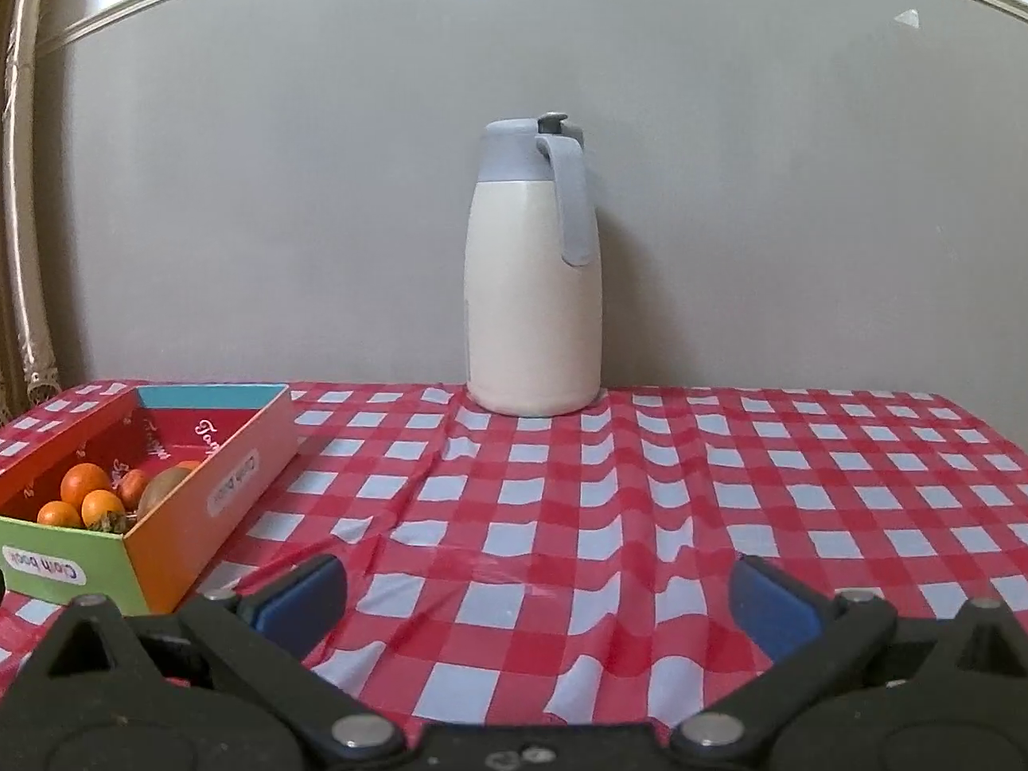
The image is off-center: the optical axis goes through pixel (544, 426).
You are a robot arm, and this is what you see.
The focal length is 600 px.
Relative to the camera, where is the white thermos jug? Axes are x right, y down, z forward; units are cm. -0.2, -10.7, 49.9
